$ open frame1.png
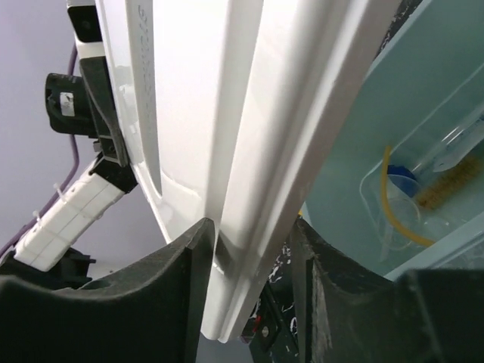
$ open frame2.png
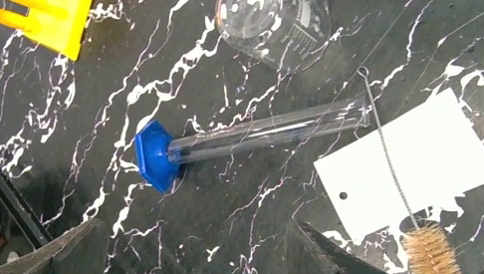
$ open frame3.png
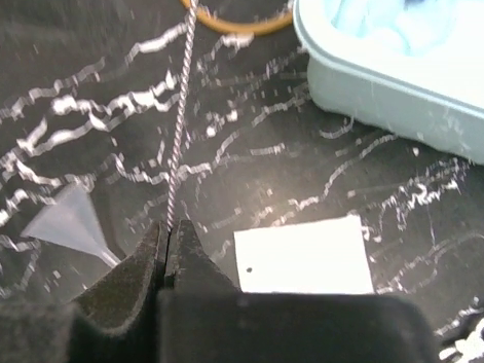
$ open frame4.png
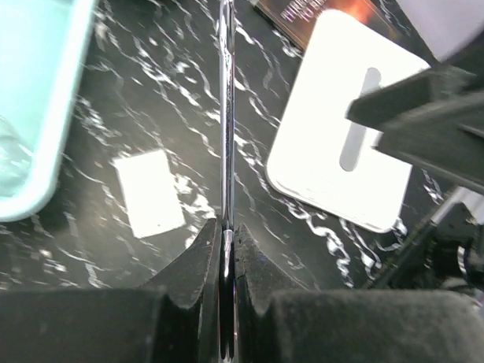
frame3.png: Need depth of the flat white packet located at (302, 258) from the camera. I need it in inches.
Roughly 13.8 inches.
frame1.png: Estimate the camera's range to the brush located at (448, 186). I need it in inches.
Roughly 14.2 inches.
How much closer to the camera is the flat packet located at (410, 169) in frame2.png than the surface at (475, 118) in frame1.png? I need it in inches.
2.9 inches.
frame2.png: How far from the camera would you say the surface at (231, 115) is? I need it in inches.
Roughly 13.7 inches.
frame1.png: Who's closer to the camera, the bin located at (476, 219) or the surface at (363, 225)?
The bin located at (476, 219).
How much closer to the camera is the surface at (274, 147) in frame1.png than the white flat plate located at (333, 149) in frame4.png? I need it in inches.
15.1 inches.
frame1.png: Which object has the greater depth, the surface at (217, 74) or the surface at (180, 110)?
The surface at (180, 110).
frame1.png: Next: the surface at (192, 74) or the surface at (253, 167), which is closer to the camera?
The surface at (253, 167).
